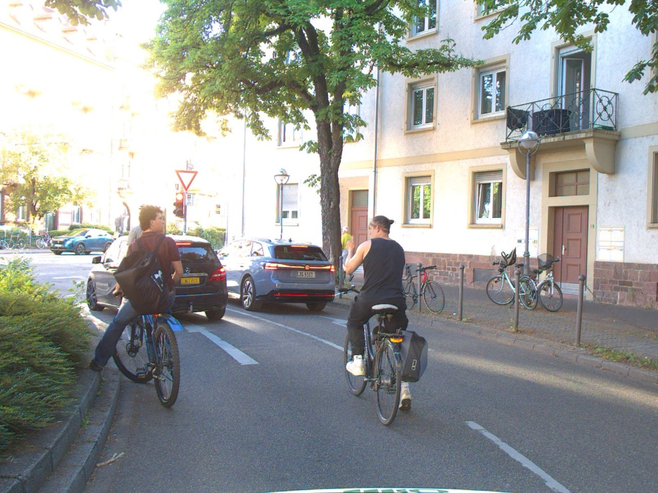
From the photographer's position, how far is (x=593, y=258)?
16331 millimetres

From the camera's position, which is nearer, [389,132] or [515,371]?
[515,371]

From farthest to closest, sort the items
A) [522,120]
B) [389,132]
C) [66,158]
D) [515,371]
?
1. [66,158]
2. [389,132]
3. [522,120]
4. [515,371]

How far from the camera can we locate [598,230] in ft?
53.2

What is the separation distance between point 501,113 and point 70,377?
16567 millimetres

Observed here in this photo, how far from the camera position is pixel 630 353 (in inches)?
348

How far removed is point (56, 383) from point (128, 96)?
64094mm

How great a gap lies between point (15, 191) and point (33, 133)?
207 inches

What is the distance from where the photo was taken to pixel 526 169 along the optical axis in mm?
17820

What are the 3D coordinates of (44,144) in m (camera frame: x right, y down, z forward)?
(-22.52, -7.71, 53.66)

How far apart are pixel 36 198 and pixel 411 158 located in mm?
35147

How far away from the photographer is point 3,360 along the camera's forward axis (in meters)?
4.64

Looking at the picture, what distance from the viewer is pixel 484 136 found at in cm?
1971

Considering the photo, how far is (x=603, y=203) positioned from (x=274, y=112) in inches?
437

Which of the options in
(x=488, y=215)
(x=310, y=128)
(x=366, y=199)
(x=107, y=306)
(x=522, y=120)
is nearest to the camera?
(x=107, y=306)

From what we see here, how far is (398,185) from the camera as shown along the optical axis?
74.9ft

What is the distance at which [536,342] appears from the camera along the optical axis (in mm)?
10272

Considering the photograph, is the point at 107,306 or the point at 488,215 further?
the point at 488,215

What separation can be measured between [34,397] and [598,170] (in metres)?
14.8

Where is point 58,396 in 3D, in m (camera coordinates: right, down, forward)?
(-1.91, 1.01, 4.80)

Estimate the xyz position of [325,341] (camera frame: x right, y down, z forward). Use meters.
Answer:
(-0.05, 1.40, 10.25)

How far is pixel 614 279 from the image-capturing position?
15.7 meters

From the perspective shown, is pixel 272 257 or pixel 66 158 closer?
pixel 272 257
